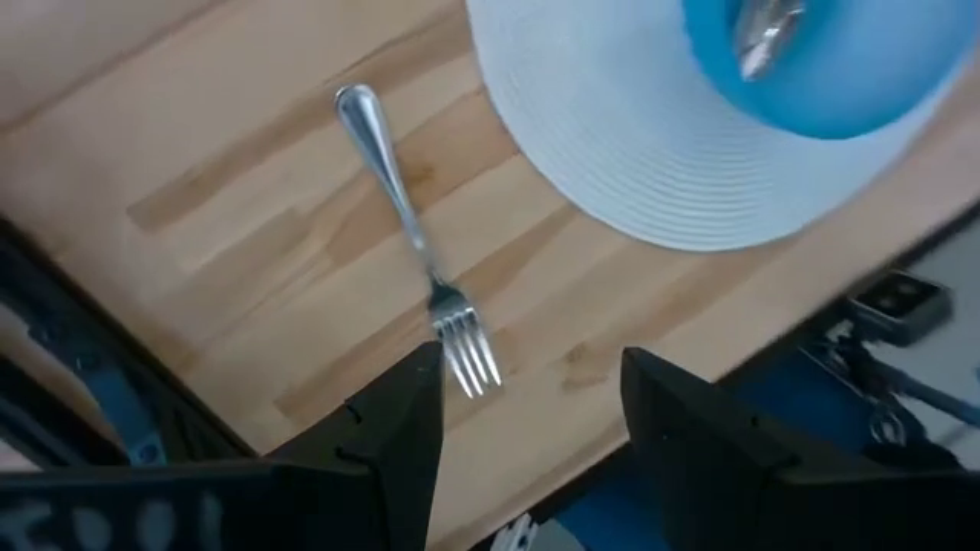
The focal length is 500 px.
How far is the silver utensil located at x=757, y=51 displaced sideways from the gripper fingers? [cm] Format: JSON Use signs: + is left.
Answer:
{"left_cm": -15}
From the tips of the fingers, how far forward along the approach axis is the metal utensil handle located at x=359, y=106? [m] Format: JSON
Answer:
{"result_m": 0.19}
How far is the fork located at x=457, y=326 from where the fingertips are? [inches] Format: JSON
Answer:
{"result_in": 8}
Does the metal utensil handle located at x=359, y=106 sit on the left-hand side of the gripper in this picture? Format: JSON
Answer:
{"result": true}
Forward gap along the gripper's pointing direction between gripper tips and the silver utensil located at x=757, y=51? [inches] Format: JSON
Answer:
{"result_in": 9}
